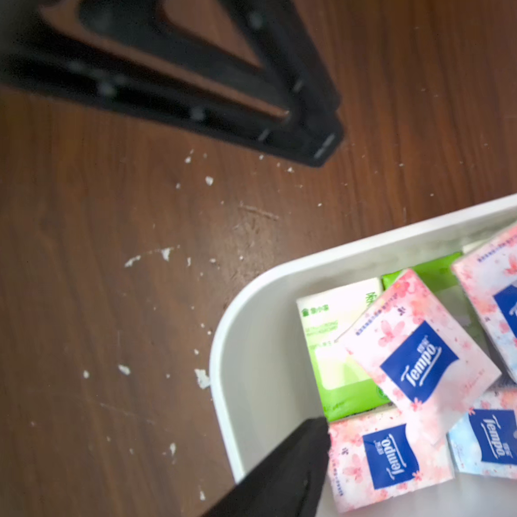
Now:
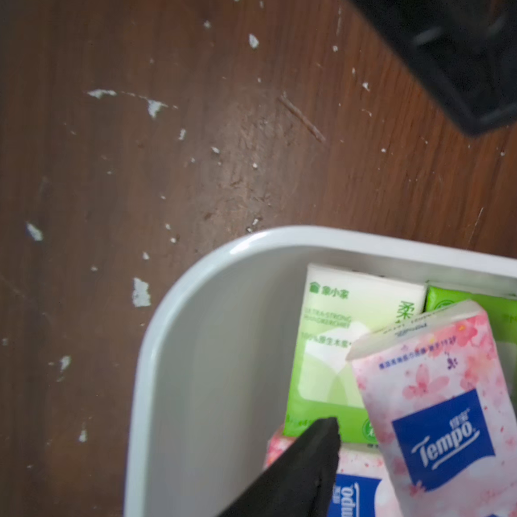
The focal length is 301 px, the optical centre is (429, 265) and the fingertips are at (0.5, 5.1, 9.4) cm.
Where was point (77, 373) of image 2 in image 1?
[182, 452]
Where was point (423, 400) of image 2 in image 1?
[393, 343]
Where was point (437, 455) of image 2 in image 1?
[419, 375]
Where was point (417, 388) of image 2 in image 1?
[386, 337]
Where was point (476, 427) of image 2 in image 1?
[437, 345]
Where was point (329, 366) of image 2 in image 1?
[336, 359]
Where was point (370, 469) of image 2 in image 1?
[395, 420]
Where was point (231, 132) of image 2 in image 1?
[218, 244]
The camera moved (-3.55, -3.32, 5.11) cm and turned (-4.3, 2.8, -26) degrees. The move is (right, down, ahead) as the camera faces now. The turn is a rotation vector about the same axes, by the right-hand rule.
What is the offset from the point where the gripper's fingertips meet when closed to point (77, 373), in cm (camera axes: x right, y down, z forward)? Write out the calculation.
Same point in image 1: (182, 452)
Lens distortion: small, but non-square pixels can throw off triangulation
Depth: about 14.3 cm
Right of the camera: about -16.9 cm
Down from the camera: about 4.8 cm
From the fingertips = (right, down, depth) - fingertips = (-16.9, 4.8, 14.3) - (0.5, 5.1, 9.4) = (-17.4, -0.3, 4.9) cm
Between the fingers? no
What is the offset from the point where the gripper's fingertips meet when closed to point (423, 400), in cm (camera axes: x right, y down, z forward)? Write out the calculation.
Same point in image 1: (393, 343)
Lens distortion: small
Without the rotation = (393, 343) rotated by (4.3, -2.8, 26) degrees = (354, 294)
Shift in y = 294 - 400 = -106 px
Pixels from centre = 294 - 265 = 29 px
Depth = (focal length * move down - pixels from centre * move ahead) / shift = (301 * (-3.32) - 29 * 5.11) / (-106) = (-999.32 - 148.19) / (-106) = -1147.51 / (-106) = 10.8 cm
Right of the camera: about -0.2 cm
Down from the camera: about 4.5 cm
From the fingertips = (right, down, depth) - fingertips = (-0.2, 4.5, 10.8) - (0.5, 5.1, 9.4) = (-0.7, -0.6, 1.4) cm
Between the fingers? maybe
